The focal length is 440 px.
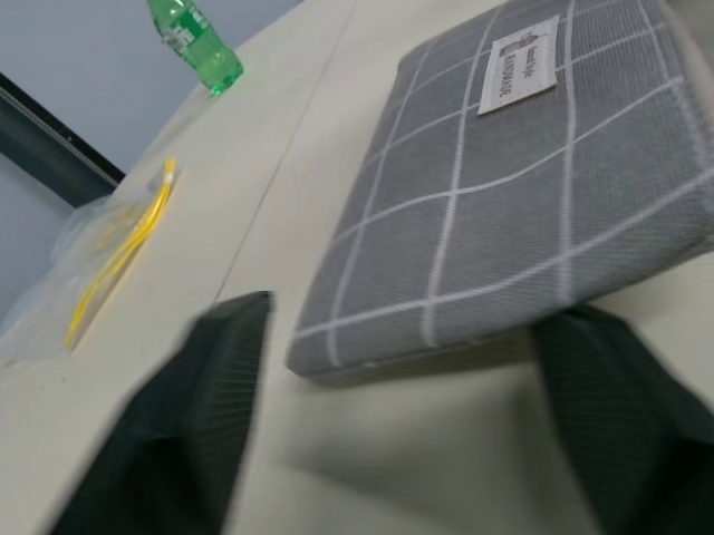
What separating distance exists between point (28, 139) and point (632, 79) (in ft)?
3.043

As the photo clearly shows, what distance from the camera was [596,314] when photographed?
0.258ft

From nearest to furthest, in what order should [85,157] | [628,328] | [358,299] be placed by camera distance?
1. [628,328]
2. [358,299]
3. [85,157]

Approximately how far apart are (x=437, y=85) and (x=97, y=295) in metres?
0.350

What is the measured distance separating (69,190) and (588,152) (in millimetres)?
947

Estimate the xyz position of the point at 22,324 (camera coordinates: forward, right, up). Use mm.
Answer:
(462, -355, -60)

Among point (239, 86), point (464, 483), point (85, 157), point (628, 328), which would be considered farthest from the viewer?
point (85, 157)

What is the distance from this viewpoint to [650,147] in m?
0.096

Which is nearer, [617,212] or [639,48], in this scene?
[617,212]

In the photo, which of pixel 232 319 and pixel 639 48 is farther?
pixel 639 48

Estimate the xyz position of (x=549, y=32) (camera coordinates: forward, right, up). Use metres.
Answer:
(0.158, 0.070, 0.086)

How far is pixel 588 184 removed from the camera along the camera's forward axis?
10.1 centimetres

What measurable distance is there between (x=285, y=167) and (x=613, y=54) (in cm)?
23.8

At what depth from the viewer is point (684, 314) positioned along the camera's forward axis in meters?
0.097

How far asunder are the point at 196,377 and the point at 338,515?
76 millimetres

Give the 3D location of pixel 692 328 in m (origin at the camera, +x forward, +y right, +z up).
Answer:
(0.095, 0.073, -0.013)

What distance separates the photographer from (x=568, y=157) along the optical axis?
0.112 meters

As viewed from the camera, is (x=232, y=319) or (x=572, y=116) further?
(x=572, y=116)

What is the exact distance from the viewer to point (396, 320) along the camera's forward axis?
0.117m

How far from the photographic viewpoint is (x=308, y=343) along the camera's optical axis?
0.137 metres

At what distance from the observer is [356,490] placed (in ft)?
0.403

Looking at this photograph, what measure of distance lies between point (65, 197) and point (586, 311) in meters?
0.983

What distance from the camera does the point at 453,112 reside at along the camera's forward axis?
0.164m
